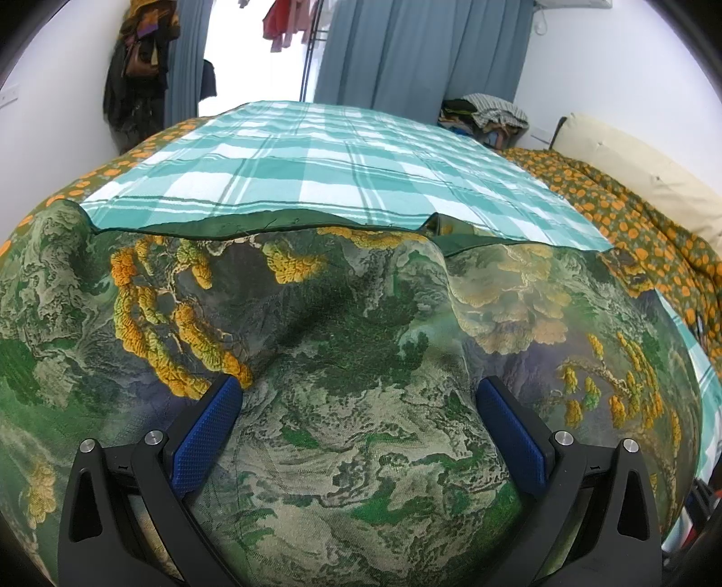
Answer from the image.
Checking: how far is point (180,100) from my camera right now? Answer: 1402mm
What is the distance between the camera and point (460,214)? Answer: 350mm
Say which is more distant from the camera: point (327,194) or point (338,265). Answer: point (327,194)
